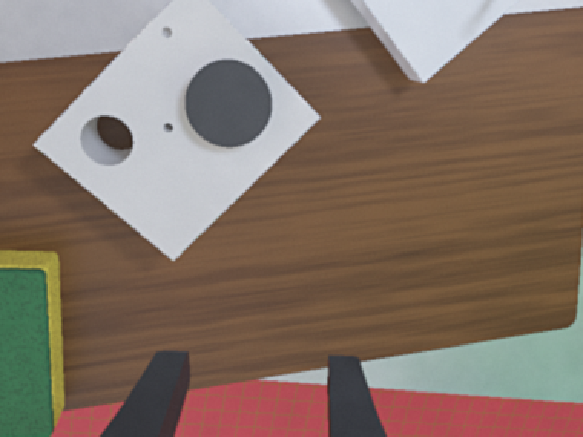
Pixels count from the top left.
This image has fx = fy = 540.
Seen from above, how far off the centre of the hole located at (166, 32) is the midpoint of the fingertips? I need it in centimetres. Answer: 8
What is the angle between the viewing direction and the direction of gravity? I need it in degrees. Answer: 21
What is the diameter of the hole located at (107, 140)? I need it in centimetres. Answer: 3
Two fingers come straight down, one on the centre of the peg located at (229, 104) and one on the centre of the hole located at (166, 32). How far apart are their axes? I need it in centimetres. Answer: 5
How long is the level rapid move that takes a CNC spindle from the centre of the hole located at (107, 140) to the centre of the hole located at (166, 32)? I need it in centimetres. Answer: 6
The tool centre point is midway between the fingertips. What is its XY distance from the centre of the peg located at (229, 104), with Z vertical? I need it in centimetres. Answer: 3
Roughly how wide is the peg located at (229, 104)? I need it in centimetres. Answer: 4
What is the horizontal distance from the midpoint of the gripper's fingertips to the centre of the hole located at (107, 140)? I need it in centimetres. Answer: 7
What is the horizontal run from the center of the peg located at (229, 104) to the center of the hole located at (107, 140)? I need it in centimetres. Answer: 7
